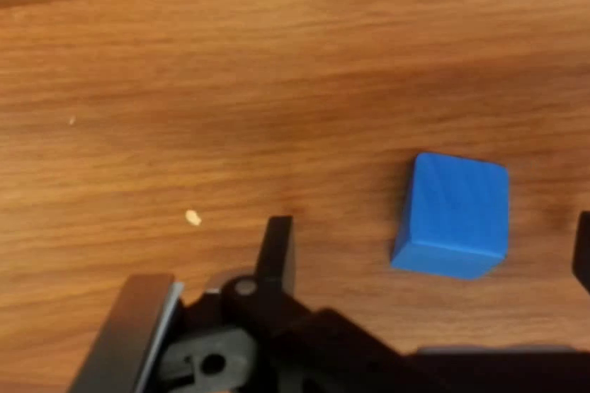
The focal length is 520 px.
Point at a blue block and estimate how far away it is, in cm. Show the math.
Position in the image: (459, 212)
Opposite edges: (446, 275), (465, 158)
Apparent size = √((465 − 446)² + (275 − 158)²) = 119 px
Actual size ≈ 3.9 cm
Depth = focal length × actual size ÷ apparent size = 520 × 3.9 ÷ 119 = 17.0 cm
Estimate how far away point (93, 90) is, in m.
0.162
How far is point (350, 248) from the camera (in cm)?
17.4
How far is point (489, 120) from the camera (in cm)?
16.2
